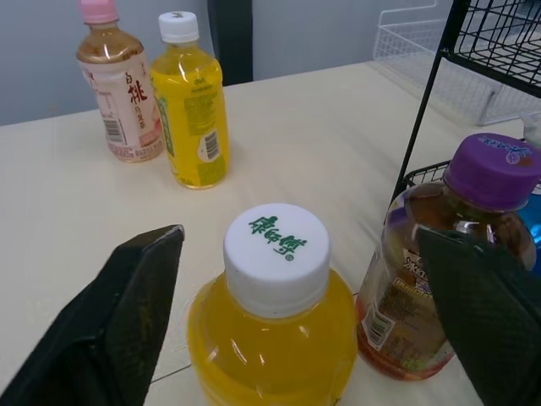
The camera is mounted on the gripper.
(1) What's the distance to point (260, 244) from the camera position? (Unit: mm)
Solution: The estimated depth of point (260, 244) from the camera is 95 mm.
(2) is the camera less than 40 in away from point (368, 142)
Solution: Yes.
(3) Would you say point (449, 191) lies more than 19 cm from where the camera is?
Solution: No.
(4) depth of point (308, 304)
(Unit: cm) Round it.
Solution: Measured from the camera, point (308, 304) is 10 cm away.
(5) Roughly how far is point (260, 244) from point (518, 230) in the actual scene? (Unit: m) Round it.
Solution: Taking depth into account, point (260, 244) and point (518, 230) are 0.11 m apart.
